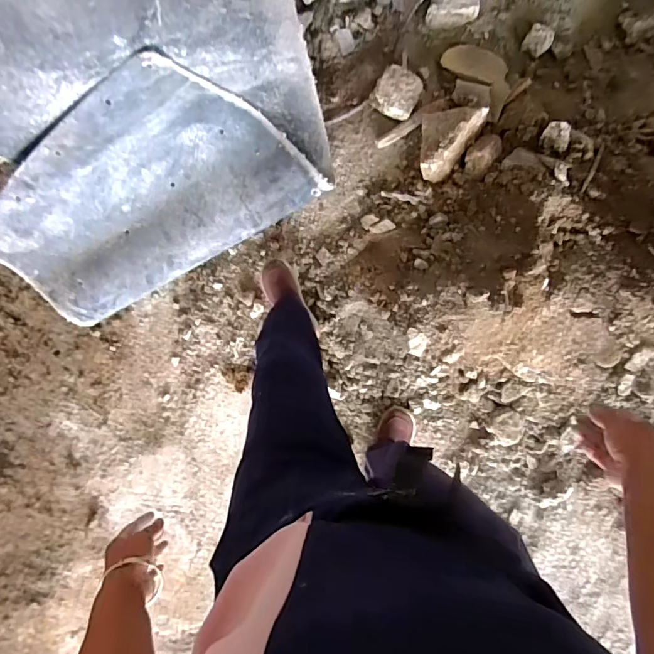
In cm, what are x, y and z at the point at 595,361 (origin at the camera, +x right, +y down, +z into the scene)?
(65.5, 8.5, 111.0)

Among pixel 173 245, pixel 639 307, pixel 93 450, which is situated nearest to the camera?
pixel 639 307

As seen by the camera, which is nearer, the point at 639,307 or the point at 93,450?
the point at 639,307

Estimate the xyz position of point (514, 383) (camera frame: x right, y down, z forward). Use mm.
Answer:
(478, 145, 1160)

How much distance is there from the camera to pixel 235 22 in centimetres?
83.0

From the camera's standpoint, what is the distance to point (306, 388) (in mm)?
753

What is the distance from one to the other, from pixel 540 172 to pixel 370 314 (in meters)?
0.541

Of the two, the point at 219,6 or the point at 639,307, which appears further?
the point at 639,307

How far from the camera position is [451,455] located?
1.274 metres

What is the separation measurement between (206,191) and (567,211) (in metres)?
0.903

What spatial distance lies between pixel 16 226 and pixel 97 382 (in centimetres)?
48.0

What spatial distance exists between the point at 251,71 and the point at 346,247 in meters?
0.483

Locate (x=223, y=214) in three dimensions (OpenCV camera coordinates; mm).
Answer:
(-266, -289, 1165)

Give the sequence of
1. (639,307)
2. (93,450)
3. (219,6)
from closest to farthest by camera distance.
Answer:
(219,6), (639,307), (93,450)

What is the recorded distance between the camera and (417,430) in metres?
1.260

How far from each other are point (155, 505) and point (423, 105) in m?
1.379

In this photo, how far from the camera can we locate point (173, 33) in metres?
0.831

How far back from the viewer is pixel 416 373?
122.2 centimetres

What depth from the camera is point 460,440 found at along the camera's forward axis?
4.138 ft

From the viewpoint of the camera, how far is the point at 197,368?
1.320 meters

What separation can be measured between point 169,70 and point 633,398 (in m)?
1.275

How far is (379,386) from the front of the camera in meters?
1.243

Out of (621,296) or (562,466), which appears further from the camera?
(562,466)
